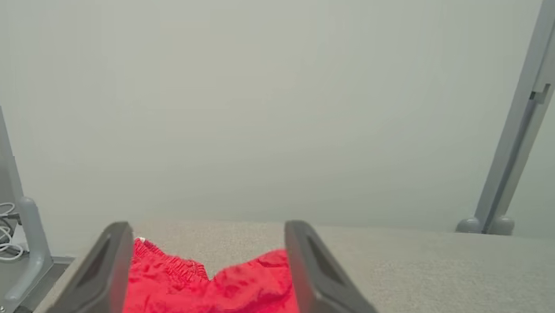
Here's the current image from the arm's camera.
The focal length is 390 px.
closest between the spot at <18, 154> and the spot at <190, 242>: spot at <190, 242>
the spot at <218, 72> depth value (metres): 0.722
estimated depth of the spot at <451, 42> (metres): 0.720
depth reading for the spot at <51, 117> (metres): 0.749
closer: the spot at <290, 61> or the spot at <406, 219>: spot at <290, 61>
